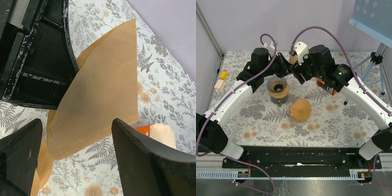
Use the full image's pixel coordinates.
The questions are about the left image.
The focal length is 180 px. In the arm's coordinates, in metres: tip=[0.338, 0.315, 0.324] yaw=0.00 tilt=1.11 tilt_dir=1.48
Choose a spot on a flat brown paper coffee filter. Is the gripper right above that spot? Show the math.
Flat brown paper coffee filter: pixel (103, 94)
Where the gripper would land: (74, 123)
Offset right in the picture ~ 0.026 m
Offset up in the picture ~ 0.027 m
Picture right, in the arm's axes = (cos(yaw), sin(yaw)) = (cos(0.00), sin(0.00)) = (1.000, 0.000)
Picture up, in the arm's axes = (-sin(yaw), cos(yaw)) = (0.000, 1.000)
Move = offset right * picture right + offset up * picture up = 0.026 * (1.000, 0.000) + 0.027 * (0.000, 1.000) = (0.026, 0.027) m
Target = tip + move = (0.338, 0.315) + (0.026, 0.027) = (0.364, 0.342) m
Length of the move = sqrt(0.026**2 + 0.027**2) = 0.037 m
Lined up (within 0.02 m)? 0.037 >= 0.02, so no
